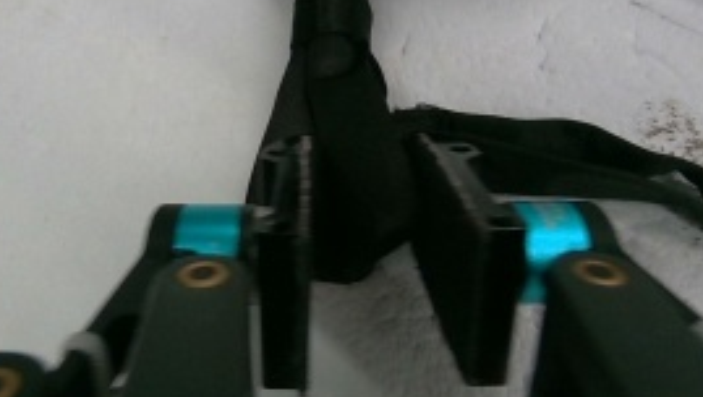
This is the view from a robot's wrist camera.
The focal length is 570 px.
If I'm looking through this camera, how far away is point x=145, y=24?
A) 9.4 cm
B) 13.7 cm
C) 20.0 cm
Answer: B
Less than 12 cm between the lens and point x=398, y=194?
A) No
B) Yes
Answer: B
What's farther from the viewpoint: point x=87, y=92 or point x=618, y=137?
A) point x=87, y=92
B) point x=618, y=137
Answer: A
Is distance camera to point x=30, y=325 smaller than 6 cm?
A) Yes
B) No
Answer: B
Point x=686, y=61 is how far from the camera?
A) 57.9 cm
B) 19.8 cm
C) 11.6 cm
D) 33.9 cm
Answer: C
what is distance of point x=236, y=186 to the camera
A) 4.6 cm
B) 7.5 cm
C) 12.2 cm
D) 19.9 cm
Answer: C
